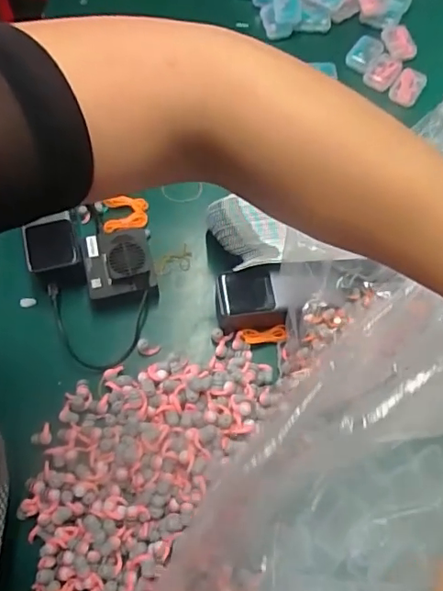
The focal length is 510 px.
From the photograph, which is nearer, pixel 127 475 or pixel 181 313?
pixel 127 475

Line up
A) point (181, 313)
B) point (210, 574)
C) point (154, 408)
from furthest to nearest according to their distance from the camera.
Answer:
1. point (181, 313)
2. point (154, 408)
3. point (210, 574)

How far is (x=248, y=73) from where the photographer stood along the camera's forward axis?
225 mm

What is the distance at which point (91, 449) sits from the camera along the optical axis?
1.621 feet

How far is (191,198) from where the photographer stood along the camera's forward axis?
64.3 centimetres

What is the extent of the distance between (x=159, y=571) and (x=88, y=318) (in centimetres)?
28.1

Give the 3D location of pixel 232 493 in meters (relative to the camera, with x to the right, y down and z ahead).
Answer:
(0.010, 0.187, 0.467)

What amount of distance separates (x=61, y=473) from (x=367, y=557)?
0.29 meters

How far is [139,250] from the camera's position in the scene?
0.56 metres

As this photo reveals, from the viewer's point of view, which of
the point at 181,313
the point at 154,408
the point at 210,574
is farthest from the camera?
the point at 181,313

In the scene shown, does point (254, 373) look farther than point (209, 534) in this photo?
Yes

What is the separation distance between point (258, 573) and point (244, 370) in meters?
0.19

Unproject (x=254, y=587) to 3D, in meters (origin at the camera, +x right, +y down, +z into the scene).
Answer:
(0.029, 0.257, 0.428)

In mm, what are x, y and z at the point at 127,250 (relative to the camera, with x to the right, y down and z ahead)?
(-101, -46, 560)

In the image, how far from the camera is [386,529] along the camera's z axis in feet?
1.43

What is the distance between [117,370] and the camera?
0.54 metres

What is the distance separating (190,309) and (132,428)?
0.15 m

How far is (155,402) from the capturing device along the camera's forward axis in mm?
505

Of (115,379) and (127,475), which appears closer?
(127,475)

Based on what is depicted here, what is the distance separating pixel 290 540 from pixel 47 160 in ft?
1.26

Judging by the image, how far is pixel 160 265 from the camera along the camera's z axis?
616 mm

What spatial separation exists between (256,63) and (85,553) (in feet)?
1.38

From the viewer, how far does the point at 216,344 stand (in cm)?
55.9
